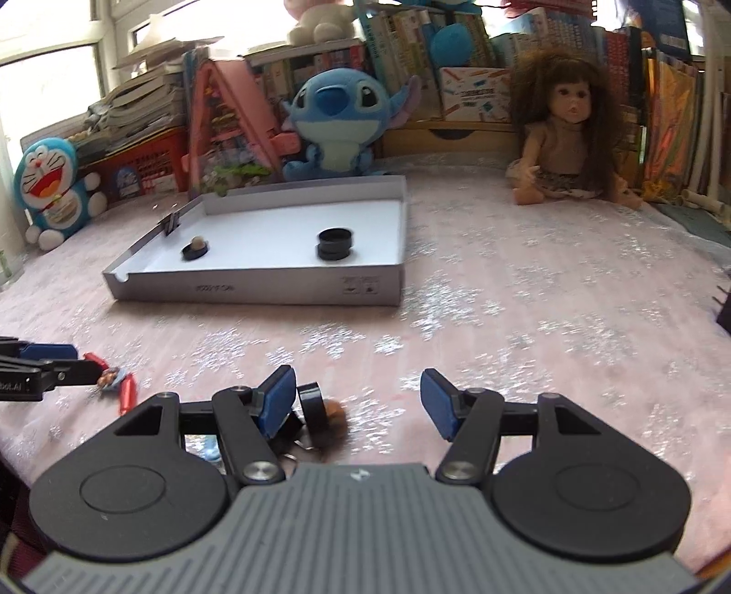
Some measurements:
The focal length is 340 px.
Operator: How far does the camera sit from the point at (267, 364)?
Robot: 216 millimeters.
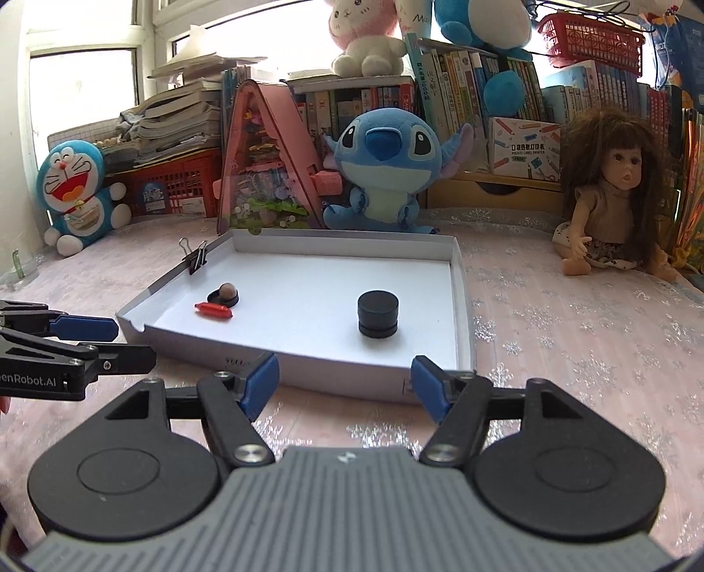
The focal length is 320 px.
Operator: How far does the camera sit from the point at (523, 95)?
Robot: 411 millimeters.
